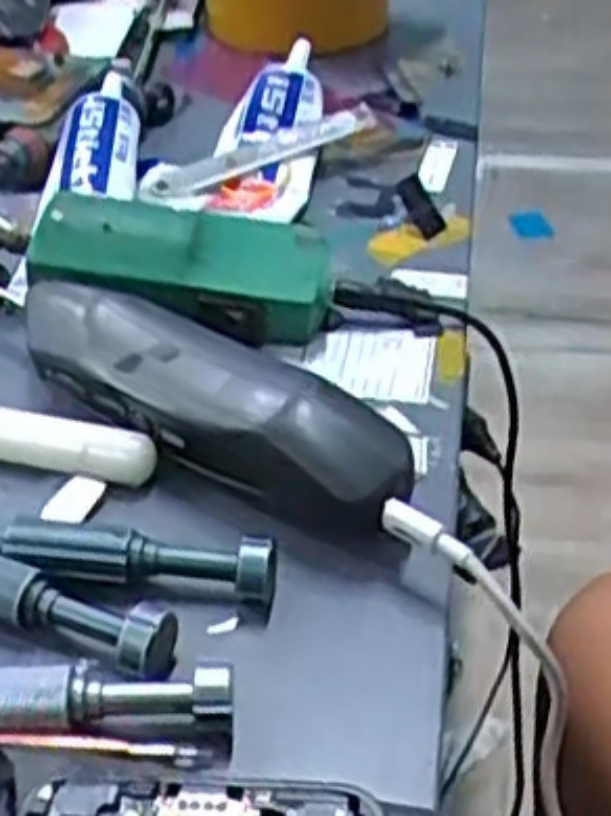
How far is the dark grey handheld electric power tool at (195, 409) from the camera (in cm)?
37.5
